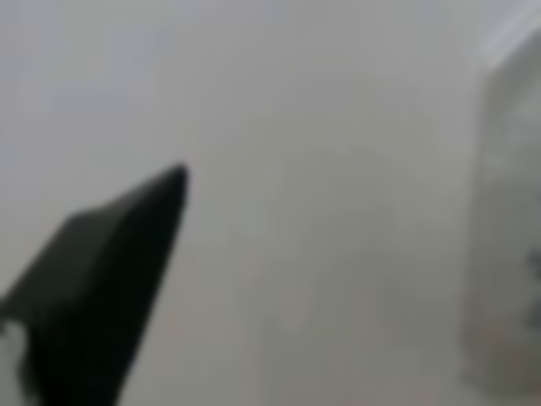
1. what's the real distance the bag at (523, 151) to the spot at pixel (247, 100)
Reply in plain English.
Approximately 0.270 m.
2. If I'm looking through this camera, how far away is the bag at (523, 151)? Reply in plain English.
I'd say 0.408 m.
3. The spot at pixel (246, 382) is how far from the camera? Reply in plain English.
The camera is 0.488 m from the spot at pixel (246, 382).
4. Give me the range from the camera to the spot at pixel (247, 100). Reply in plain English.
The camera is 0.426 m from the spot at pixel (247, 100).
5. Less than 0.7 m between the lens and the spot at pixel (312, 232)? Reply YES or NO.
YES
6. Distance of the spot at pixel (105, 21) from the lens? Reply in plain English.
It's roughly 0.419 m from the lens.
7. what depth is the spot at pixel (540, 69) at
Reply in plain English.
It's 0.391 m away.
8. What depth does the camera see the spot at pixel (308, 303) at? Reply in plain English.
Maybe 0.466 m.
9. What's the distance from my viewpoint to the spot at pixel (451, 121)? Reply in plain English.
About 0.419 m.
